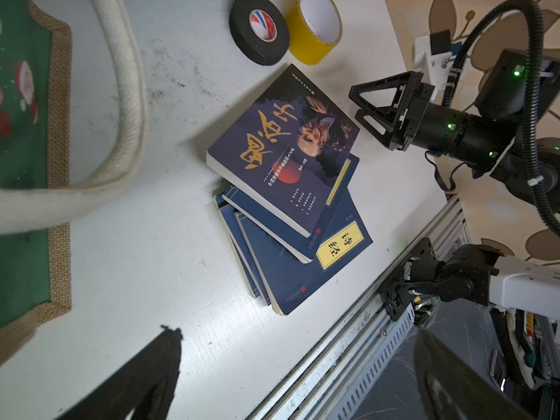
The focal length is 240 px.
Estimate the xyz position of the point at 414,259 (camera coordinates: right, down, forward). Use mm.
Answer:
(271, 94, 452)

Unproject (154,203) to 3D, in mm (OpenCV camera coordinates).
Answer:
(-134, -7, 263)

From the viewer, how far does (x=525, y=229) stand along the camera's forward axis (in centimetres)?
52.2

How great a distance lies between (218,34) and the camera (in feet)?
1.048

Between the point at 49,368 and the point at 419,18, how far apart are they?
2.738 ft

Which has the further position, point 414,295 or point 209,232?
point 414,295

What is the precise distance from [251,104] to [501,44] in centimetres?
54.7

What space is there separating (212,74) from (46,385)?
336 millimetres

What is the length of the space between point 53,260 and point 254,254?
0.585 ft

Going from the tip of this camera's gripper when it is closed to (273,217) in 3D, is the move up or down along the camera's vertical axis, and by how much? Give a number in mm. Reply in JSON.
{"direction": "up", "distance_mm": 42}

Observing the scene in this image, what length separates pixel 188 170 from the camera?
0.930ft

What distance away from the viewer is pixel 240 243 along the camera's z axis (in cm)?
28.3

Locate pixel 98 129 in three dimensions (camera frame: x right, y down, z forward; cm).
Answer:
(-18.0, -7.5, 24.7)

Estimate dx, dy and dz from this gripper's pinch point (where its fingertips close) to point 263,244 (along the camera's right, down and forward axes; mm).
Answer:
(-26, -11, 192)

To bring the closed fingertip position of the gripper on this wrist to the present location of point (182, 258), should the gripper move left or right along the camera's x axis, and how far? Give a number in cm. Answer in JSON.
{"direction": "left", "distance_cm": 11.5}

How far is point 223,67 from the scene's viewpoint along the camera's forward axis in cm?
31.8

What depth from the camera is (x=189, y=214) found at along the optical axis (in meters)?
0.279

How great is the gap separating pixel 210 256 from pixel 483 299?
401mm

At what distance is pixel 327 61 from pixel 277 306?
1.280 feet

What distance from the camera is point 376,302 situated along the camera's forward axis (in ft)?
1.349

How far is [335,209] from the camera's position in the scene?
12.13 inches

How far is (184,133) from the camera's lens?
0.286 m

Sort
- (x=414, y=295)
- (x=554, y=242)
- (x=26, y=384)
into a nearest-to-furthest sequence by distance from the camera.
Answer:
(x=26, y=384)
(x=414, y=295)
(x=554, y=242)

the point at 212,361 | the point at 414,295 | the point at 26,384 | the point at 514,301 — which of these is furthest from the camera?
the point at 414,295

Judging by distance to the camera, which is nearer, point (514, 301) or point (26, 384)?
point (26, 384)

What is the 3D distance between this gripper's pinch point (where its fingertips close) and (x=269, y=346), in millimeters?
244

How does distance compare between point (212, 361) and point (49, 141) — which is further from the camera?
point (212, 361)
